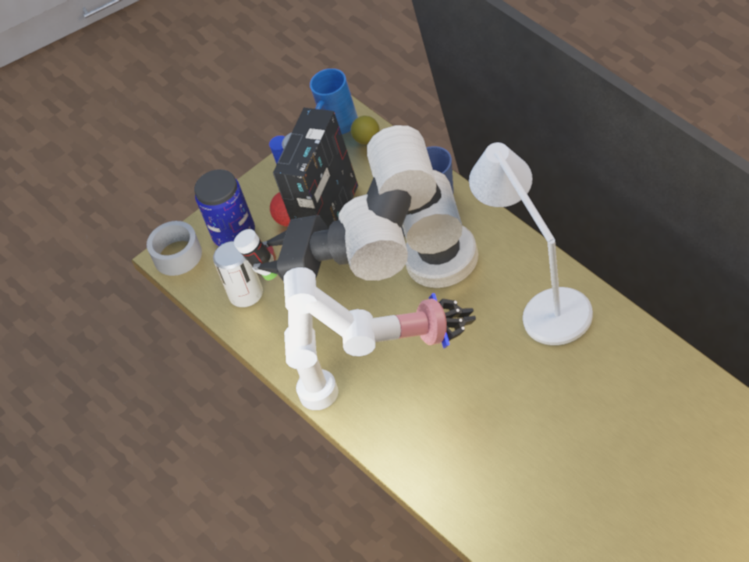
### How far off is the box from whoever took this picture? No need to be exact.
Roughly 4.2m

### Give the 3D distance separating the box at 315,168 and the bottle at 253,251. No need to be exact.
Roughly 0.2m

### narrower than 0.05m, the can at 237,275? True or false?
False

